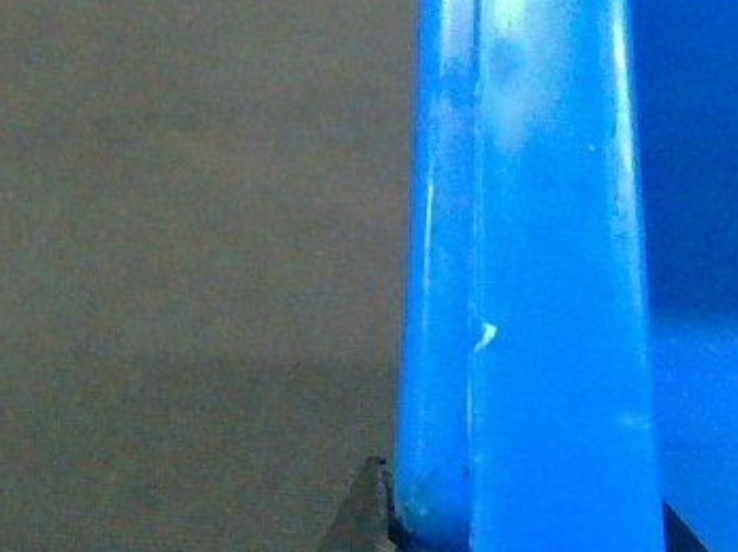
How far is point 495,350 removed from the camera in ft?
0.231

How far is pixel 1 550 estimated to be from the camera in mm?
356

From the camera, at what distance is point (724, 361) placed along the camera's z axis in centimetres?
23.5

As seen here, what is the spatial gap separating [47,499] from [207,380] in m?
0.086

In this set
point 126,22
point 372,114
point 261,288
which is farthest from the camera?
point 126,22

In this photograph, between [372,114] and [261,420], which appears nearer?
[261,420]

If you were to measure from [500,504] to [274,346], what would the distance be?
0.367 meters

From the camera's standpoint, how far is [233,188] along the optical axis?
0.513 metres

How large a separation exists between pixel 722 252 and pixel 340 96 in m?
0.371

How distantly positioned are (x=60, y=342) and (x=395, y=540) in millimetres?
375

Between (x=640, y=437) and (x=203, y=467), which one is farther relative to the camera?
(x=203, y=467)

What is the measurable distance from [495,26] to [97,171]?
47.6 centimetres

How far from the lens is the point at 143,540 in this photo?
0.357 m

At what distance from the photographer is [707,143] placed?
260mm

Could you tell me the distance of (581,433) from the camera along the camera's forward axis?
67 millimetres

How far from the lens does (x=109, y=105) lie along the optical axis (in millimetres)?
574

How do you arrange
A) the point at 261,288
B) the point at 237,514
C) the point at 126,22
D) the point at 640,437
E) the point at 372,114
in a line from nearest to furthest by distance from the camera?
1. the point at 640,437
2. the point at 237,514
3. the point at 261,288
4. the point at 372,114
5. the point at 126,22

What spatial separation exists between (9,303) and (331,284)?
0.536ft

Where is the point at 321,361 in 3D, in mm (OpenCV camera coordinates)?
(-23, 42, 420)

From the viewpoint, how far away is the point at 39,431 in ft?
1.298

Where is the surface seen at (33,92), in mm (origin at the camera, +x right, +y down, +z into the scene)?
(-221, -121, 587)

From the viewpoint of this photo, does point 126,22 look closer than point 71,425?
No

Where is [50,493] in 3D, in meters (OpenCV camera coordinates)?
(-0.135, 0.093, 0.373)
